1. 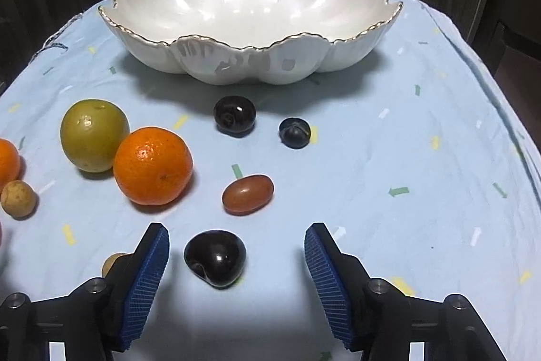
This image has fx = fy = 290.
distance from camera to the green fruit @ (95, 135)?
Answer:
Estimated at 156 millimetres.
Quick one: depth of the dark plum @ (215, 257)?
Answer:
Roughly 121 millimetres from the viewpoint.
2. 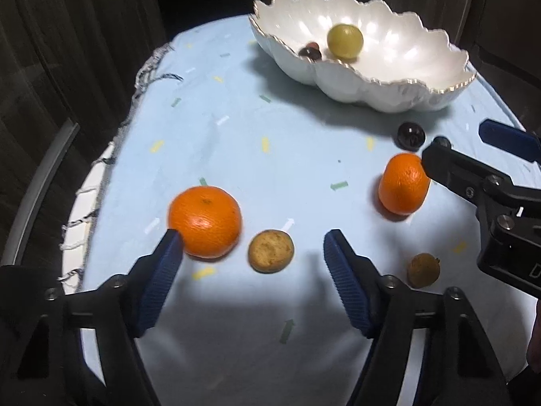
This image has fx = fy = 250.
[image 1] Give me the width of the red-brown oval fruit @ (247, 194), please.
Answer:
Best guess: 19 millimetres.
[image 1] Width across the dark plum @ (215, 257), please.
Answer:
Close to 28 millimetres.
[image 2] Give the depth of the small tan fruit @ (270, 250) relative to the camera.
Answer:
129 millimetres, roughly.
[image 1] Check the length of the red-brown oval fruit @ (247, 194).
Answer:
I make the red-brown oval fruit @ (247, 194) about 29 millimetres.
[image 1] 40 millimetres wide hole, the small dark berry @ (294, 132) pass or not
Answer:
yes
